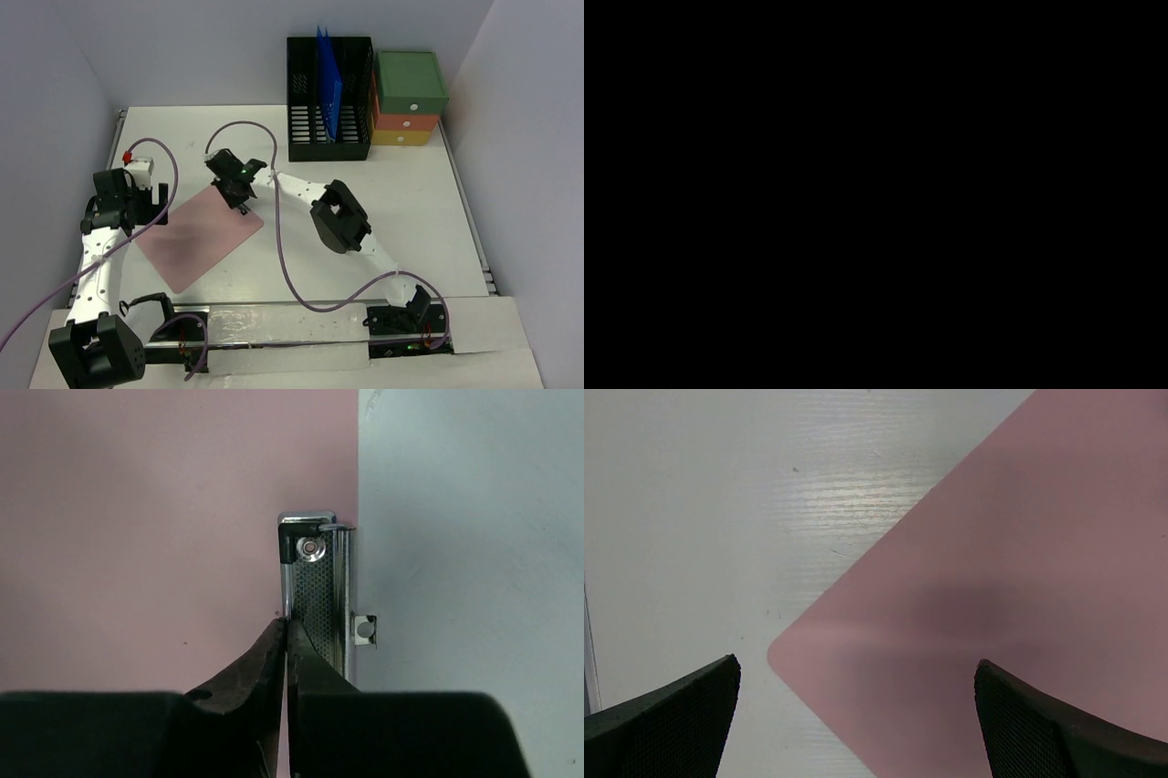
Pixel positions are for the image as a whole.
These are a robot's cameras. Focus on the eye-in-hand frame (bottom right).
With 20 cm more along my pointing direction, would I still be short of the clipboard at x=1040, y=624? No.
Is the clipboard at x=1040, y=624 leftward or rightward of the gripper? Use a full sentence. The clipboard at x=1040, y=624 lies to the gripper's right.
